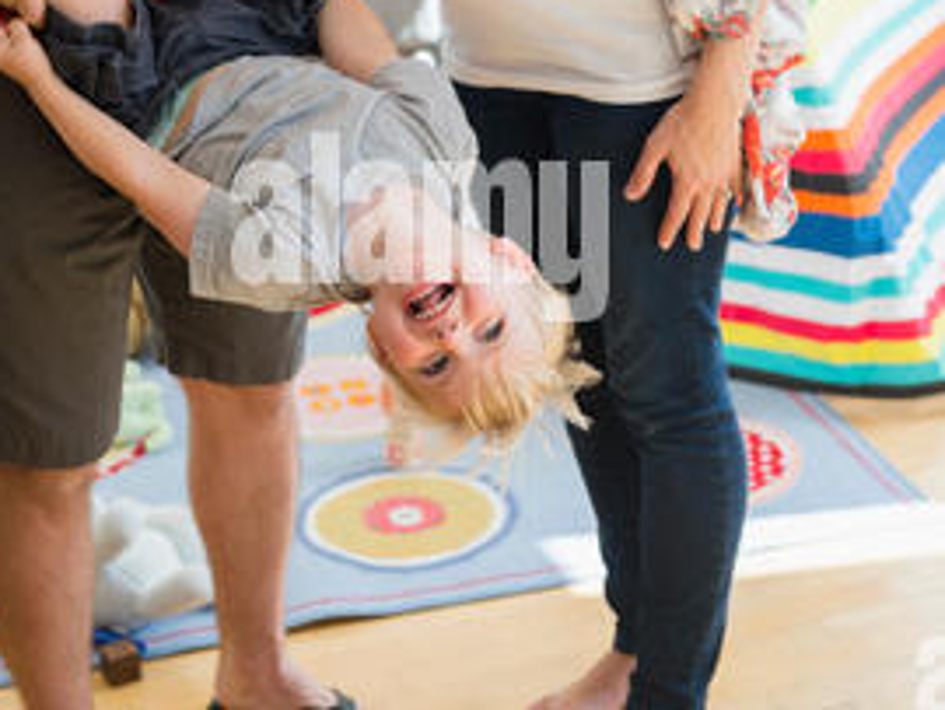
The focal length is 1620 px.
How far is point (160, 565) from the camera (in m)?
2.029
